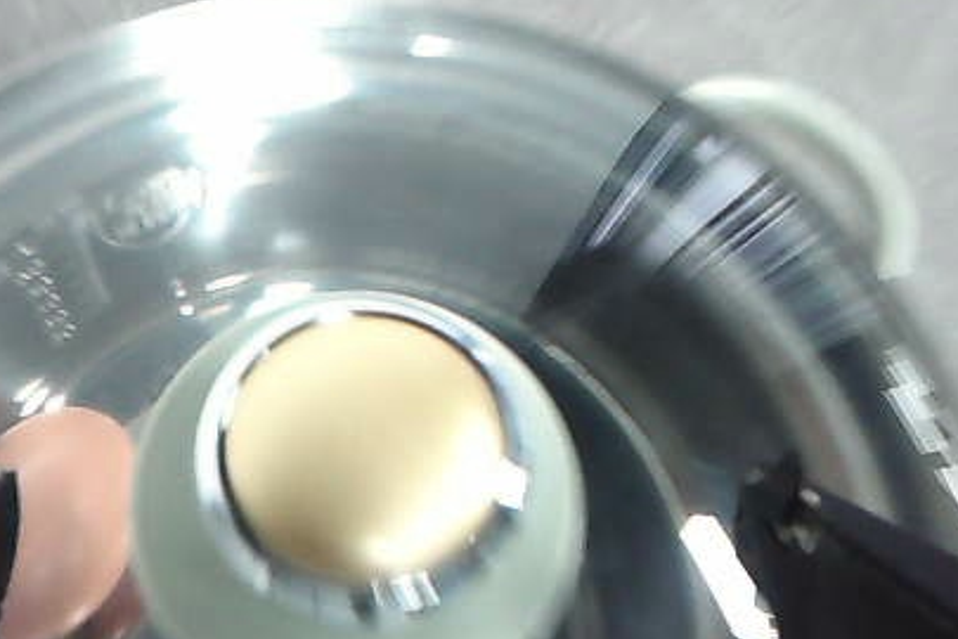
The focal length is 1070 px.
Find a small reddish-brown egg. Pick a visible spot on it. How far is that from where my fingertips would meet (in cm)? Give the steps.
Where the fingertips would meet: pixel (383, 502), depth ≈ 13.3 cm
Small reddish-brown egg: pixel (72, 524), depth ≈ 26.3 cm
Forward = object depth − fingertip depth = 26.3 − 13.3 = 13.0 cm
Right of the fingertips ≈ -7.6 cm
Down from the fingertips ≈ 3.1 cm
Distance = √(forward² + right² + down²) = √(13.0² + (-7.6)² + 3.1²) = 15.4 cm
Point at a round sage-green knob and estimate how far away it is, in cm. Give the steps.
Location: (358, 519)
Edges: (249, 528), (481, 373)
Apparent span = √((481 − 249)² + (528 − 373)²) = 279 px
True span ≈ 4.1 cm
Distance from the camera = focal length × true span ÷ apparent span = 1070 × 4.1 ÷ 279 = 15.7 cm
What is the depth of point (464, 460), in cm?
15.7
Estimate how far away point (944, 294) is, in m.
0.390
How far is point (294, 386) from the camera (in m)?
0.159
